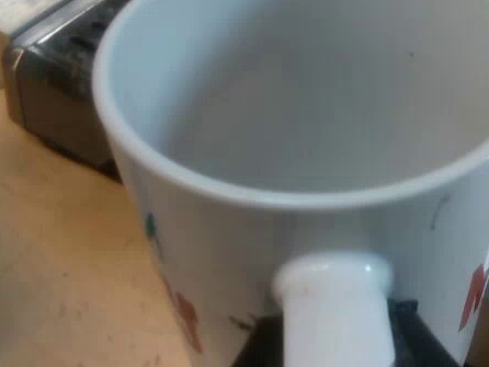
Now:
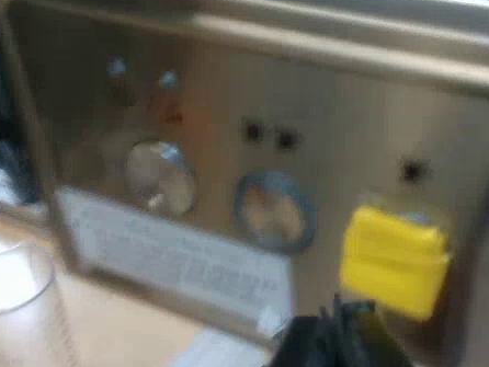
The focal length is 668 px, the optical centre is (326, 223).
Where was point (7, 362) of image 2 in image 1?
out of view
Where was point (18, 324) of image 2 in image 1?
out of view
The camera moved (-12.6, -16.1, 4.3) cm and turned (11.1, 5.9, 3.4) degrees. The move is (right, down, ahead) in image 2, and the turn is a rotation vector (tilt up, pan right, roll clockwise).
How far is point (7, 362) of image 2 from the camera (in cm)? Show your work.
Same point in image 1: out of view, so can't triangulate
Estimated depth ≈ 38.0 cm
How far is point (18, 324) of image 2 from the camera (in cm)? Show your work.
Same point in image 1: out of view, so can't triangulate
Estimated depth ≈ 36.5 cm
